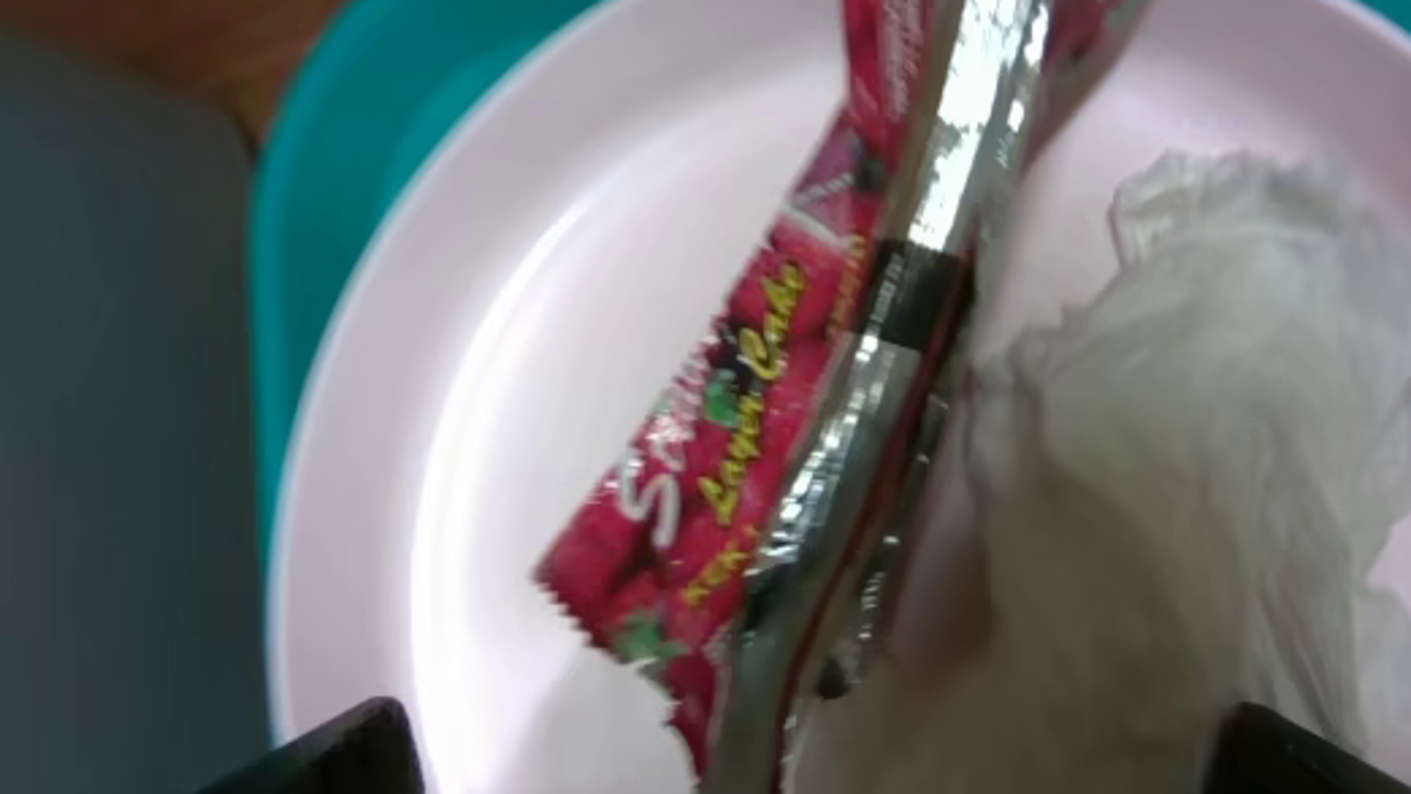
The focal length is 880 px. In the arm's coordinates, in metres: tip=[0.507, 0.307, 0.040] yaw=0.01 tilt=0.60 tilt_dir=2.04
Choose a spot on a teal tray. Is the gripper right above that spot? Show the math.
Teal tray: at (467, 6)
Where the gripper would land: (876, 693)
Gap right in the image ≈ -0.074 m
Gap up in the image ≈ 0.115 m
Image right, in the arm's axes = (cos(yaw), sin(yaw)) = (cos(0.01), sin(0.01)) = (1.000, 0.010)
Image up, in the arm's axes = (-sin(yaw), cos(yaw)) = (-0.010, 1.000)
Move = gap right × image right + gap up × image up = -0.074 × (1.000, 0.010) + 0.115 × (-0.010, 1.000) = (-0.075, 0.114) m
New position = tip + move = (0.507, 0.307) + (-0.075, 0.114) = (0.432, 0.421) m
Length of the move = √((-0.075)² + 0.114²) = 0.136 m
Lined up (within 0.02 m)? 0.136 ≥ 0.02, so no
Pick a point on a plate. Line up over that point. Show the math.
Plate: at (567, 237)
Where the gripper would land: (876, 693)
Gap right in the image ≈ -0.047 m
Gap up in the image ≈ 0.068 m
Image right, in the arm's axes = (cos(yaw), sin(yaw)) = (cos(0.01), sin(0.01)) = (1.000, 0.010)
Image up, in the arm's axes = (-sin(yaw), cos(yaw)) = (-0.010, 1.000)
Move = gap right × image right + gap up × image up = -0.047 × (1.000, 0.010) + 0.068 × (-0.010, 1.000) = (-0.048, 0.068) m
New position = tip + move = (0.507, 0.307) + (-0.048, 0.068) = (0.459, 0.375) m
Length of the move = √((-0.048)² + 0.068²) = 0.083 m
Lined up before the move (within 0.02 m)? 0.083 ≥ 0.02, so no
